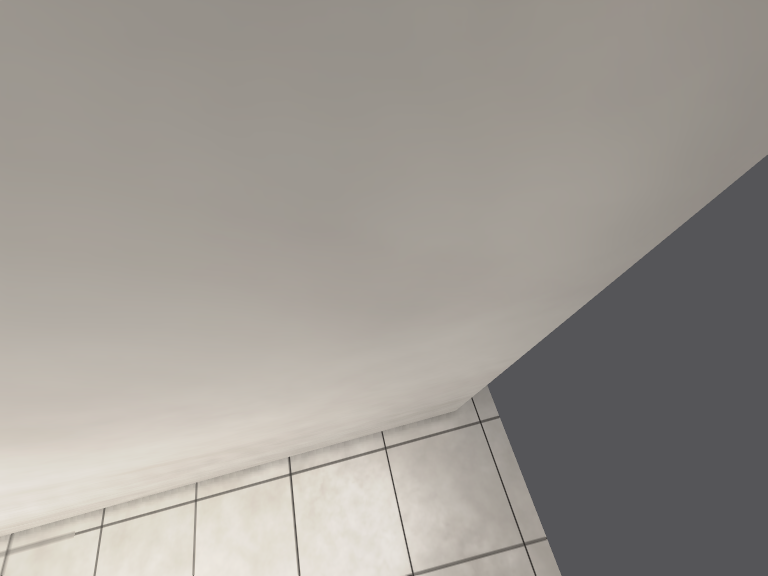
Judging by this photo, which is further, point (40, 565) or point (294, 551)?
point (40, 565)

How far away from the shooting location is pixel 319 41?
0.060 metres

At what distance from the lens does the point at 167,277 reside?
0.364 ft

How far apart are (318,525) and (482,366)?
1.457 m

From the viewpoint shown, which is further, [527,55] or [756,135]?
[756,135]

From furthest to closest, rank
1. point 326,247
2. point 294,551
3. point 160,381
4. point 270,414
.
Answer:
point 294,551 → point 270,414 → point 160,381 → point 326,247

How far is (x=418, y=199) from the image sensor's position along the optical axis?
10.7 centimetres

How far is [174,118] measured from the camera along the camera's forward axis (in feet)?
0.216

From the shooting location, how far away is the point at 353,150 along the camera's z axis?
0.083 metres

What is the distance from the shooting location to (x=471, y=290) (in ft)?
0.632

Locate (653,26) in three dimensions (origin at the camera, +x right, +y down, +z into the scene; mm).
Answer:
(65, -63, 74)

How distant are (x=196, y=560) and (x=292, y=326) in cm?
196.9

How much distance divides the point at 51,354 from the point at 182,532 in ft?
6.478

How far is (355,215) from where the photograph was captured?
4.19 inches

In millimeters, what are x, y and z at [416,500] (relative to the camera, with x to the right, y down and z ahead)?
(153, 1000, 1428)

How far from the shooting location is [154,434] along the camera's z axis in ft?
1.102

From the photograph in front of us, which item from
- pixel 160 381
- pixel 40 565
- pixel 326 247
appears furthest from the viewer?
pixel 40 565

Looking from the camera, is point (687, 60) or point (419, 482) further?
point (419, 482)

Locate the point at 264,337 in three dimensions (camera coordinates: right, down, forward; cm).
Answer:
(-7.0, 2.9, 17.9)

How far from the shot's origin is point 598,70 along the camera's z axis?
0.080m

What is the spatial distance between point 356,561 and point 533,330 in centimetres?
158.3

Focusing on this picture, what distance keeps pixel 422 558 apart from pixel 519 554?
41.6 cm

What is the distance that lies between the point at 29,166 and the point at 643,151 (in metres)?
0.183
